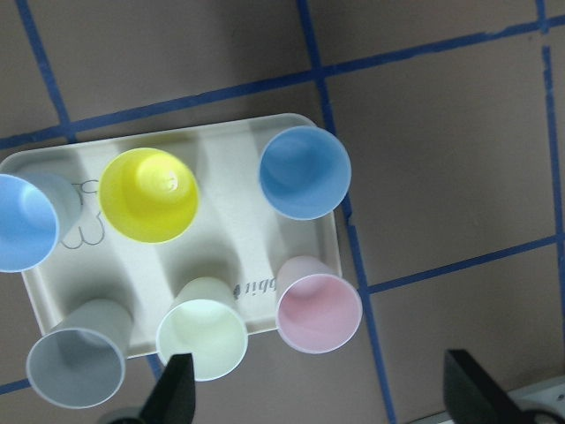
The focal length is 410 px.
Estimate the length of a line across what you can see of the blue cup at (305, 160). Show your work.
True span ≈ 7.5 cm
Opposite edges: (305, 126), (305, 219)
Apparent span = 219 - 126 = 93 px
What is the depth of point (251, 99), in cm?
39.2
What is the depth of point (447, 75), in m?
0.42
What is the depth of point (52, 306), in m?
0.41
